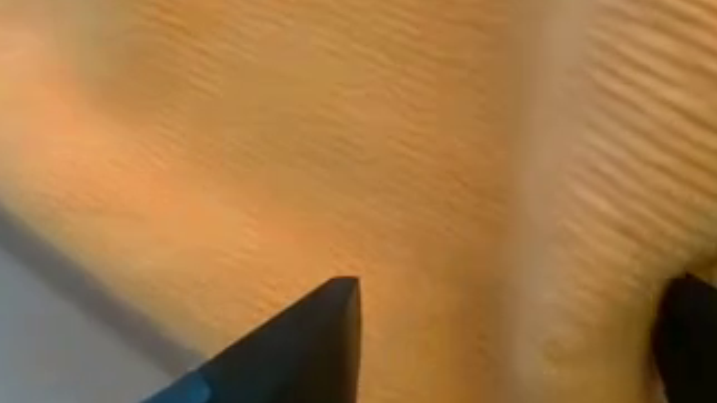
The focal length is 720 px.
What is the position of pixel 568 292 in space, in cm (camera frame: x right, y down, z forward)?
(3.0, 1.3, 10.1)

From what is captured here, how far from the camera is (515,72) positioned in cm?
11.1

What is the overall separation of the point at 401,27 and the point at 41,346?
0.109m

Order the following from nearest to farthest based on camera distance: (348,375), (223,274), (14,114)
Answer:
1. (348,375)
2. (223,274)
3. (14,114)

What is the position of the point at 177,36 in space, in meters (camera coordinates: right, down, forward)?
(-0.034, -0.031, 0.140)

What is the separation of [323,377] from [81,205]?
0.086m

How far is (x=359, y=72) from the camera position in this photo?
0.124 metres

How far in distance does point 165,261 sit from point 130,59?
40 millimetres

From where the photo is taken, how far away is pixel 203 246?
141mm

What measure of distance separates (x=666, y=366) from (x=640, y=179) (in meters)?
0.027

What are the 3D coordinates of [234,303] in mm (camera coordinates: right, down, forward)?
(-22, 19, 138)

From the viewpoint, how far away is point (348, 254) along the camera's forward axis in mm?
130

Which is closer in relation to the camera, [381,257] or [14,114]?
[381,257]

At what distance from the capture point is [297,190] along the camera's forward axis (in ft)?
0.437

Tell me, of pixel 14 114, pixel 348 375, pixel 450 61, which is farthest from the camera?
pixel 14 114

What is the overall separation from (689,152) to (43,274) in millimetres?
135

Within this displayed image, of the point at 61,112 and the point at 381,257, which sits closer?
the point at 381,257

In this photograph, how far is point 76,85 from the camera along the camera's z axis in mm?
155

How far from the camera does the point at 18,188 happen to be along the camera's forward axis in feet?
0.515

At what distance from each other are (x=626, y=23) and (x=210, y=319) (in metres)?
0.092

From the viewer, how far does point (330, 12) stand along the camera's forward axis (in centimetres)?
12.5

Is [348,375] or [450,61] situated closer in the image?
[348,375]

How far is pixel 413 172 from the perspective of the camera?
0.398 feet
